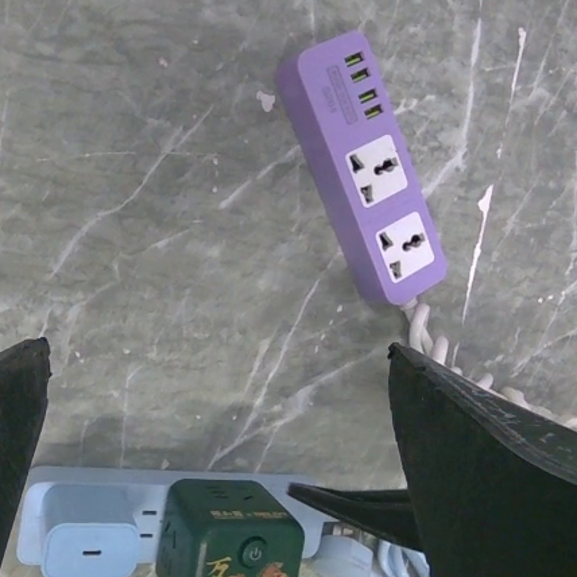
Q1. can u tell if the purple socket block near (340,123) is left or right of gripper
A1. Right

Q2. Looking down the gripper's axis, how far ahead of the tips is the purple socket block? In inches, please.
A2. 7.9in

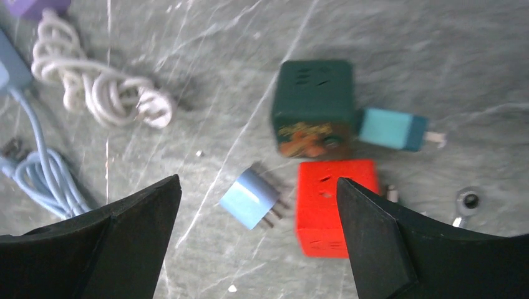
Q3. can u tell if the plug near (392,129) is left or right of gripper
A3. Right

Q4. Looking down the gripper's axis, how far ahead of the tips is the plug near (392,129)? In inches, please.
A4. 2.3in

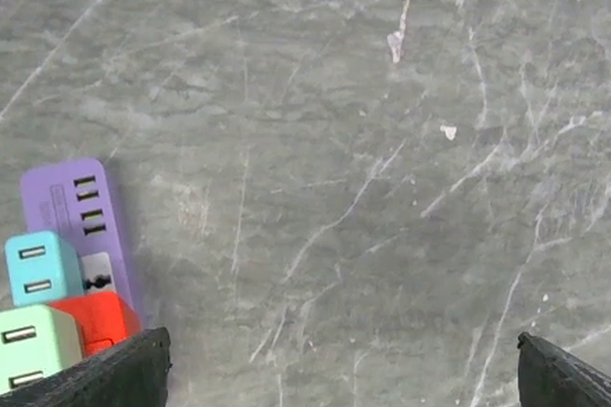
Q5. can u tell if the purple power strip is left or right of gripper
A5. Left

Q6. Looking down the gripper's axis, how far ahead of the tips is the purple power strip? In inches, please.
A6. 7.2in

